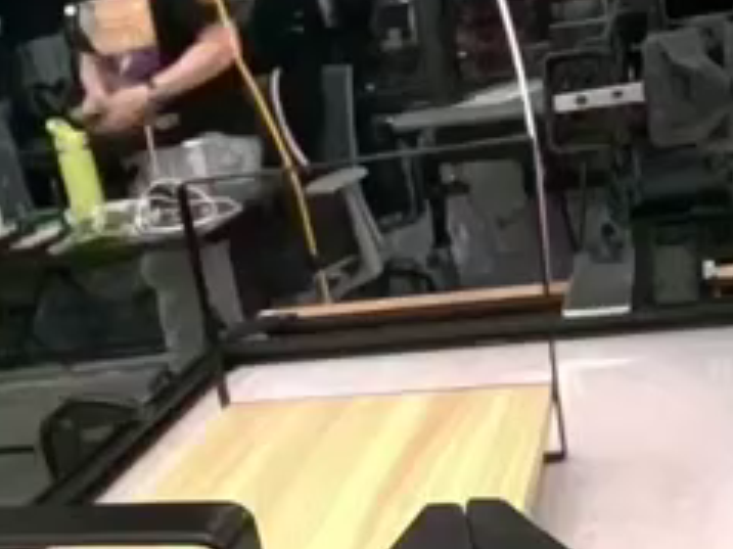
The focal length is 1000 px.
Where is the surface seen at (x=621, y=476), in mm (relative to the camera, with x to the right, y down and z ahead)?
(134, 107, 517)

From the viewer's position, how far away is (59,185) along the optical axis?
8.600 feet

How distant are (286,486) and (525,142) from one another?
0.725 meters

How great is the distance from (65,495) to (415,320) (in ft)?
1.155

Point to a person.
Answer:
(121, 19)

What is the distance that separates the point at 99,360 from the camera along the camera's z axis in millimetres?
3985

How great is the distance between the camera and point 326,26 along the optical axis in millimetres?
3266

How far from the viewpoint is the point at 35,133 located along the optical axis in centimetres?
291.7

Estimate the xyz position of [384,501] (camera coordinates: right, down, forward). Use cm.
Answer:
(0.8, 10.2, 43.8)

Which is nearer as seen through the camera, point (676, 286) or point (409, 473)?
point (409, 473)

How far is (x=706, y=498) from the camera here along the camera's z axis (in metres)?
0.479

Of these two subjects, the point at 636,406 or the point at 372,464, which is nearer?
the point at 372,464

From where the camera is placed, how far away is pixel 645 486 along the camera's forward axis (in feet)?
1.654

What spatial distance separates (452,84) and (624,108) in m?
0.739

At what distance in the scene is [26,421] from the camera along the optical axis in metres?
3.456

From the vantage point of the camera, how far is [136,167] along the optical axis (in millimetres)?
2597

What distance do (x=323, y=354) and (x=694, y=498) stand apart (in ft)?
1.275
